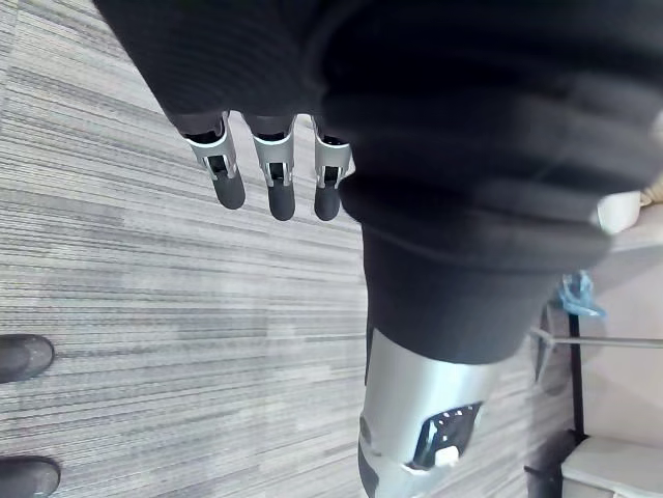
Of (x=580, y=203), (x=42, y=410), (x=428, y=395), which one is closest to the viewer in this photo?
(x=580, y=203)

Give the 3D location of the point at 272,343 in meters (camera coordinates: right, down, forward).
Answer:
(-0.145, 0.186, 0.681)

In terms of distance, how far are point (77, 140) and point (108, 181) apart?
0.07 metres

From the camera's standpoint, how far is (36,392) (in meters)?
0.44

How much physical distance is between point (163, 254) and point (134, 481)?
0.37 m

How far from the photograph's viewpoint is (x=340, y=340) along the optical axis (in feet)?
2.64

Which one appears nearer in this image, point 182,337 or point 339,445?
point 182,337

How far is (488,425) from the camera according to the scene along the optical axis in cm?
131.2

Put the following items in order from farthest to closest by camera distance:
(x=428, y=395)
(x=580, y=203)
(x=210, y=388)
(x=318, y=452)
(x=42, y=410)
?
(x=318, y=452)
(x=210, y=388)
(x=42, y=410)
(x=428, y=395)
(x=580, y=203)

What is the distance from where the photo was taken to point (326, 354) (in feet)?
2.54

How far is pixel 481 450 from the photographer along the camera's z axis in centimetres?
125.1

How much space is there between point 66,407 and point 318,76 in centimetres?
62.1

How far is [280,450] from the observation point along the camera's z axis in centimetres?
67.3

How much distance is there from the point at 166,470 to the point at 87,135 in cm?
56.8

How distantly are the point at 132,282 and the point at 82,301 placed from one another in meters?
0.07

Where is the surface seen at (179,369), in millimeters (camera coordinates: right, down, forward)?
(-286, 199, 561)

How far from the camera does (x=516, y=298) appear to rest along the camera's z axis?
0.07 metres

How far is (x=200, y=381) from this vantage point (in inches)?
22.88

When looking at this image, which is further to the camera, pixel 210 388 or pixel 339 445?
pixel 339 445

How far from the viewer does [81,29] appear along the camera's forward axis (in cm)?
49.8

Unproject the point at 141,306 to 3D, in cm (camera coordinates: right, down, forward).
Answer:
(-33.5, 8.1, 53.0)

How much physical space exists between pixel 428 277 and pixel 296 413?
2.424 ft
